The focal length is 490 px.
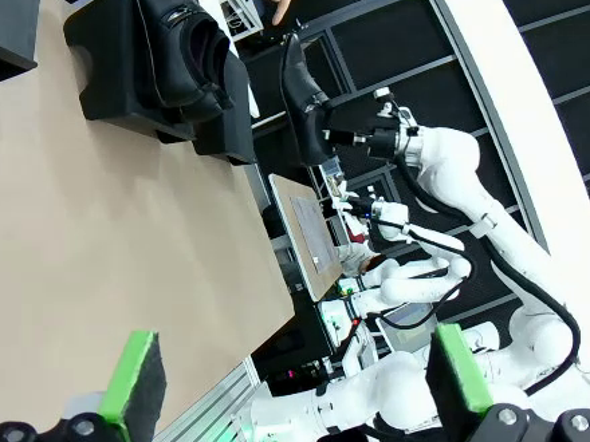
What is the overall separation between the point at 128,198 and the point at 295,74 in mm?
473

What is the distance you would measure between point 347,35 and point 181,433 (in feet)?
16.276

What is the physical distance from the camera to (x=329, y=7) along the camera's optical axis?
5.087m

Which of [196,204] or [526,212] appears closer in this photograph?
[196,204]

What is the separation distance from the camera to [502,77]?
14.087 feet

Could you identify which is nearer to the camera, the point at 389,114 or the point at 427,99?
the point at 389,114

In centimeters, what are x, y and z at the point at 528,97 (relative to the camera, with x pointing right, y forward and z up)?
(226.0, 422.0, 118.4)

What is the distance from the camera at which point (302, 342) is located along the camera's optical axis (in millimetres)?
2182

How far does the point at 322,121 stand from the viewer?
957 mm

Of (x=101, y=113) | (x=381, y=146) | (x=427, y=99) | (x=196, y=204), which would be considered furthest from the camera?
(x=427, y=99)

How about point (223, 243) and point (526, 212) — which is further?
point (526, 212)

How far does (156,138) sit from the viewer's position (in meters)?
0.782

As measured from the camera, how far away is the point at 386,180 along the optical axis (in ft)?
16.516

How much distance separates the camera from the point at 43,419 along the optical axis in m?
0.342

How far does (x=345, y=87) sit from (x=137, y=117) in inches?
184.56

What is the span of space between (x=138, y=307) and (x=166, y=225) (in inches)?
7.23

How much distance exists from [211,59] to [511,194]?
14.775 feet

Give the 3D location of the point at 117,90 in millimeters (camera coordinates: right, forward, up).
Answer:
(-227, 576, 165)

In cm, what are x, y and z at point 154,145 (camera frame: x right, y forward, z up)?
(-23.0, 76.7, 12.3)

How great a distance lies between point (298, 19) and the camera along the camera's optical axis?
5.175 m

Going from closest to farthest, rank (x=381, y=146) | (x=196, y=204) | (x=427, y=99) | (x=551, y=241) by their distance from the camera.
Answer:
(x=196, y=204) → (x=381, y=146) → (x=551, y=241) → (x=427, y=99)

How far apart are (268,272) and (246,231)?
0.123 meters

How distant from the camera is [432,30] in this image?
480.5 cm
